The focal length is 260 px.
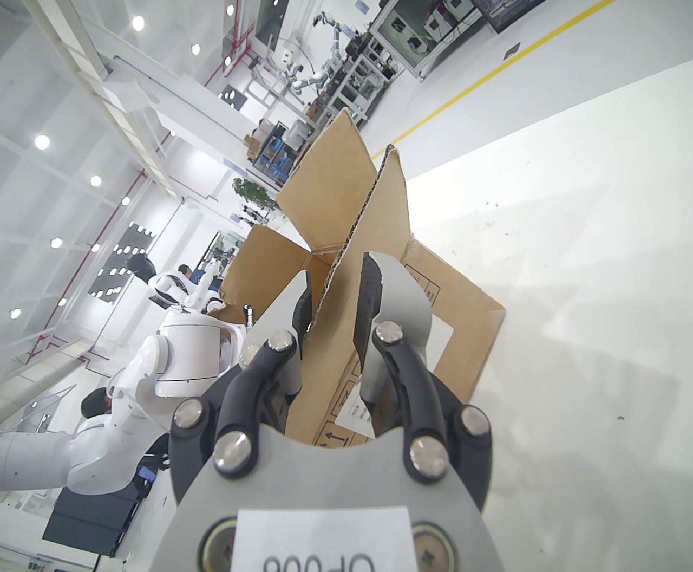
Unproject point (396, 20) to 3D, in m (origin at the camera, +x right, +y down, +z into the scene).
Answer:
(0.691, -2.980, 2.793)

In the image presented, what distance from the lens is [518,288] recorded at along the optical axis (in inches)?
11.23

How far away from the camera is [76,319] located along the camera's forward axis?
656.8 centimetres

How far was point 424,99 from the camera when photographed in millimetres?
2762

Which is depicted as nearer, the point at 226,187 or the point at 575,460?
the point at 575,460

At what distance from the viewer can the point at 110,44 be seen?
13.898 ft

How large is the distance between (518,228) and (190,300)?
2225mm

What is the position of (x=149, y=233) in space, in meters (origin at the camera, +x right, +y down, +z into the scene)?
(-5.327, -1.305, 7.324)

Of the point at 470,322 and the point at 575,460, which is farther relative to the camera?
the point at 470,322

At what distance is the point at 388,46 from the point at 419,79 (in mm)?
566

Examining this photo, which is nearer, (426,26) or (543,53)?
(543,53)

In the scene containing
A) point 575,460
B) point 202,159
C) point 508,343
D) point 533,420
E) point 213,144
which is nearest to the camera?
point 575,460

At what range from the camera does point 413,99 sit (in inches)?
121.94

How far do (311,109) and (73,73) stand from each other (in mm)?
4557

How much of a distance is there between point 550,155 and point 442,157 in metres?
1.76

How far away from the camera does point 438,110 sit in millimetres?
2316

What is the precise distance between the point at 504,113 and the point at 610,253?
1755 mm

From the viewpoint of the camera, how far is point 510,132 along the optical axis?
1.36 metres

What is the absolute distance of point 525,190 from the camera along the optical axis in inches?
13.20

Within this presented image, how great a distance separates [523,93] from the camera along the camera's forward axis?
4.639ft

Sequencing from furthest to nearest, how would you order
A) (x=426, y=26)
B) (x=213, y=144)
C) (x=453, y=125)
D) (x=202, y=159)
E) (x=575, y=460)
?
1. (x=202, y=159)
2. (x=213, y=144)
3. (x=426, y=26)
4. (x=453, y=125)
5. (x=575, y=460)

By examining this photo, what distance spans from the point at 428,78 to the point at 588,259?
379.0 centimetres

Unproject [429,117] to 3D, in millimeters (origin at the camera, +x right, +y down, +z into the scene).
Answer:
(894, -1563, 2445)
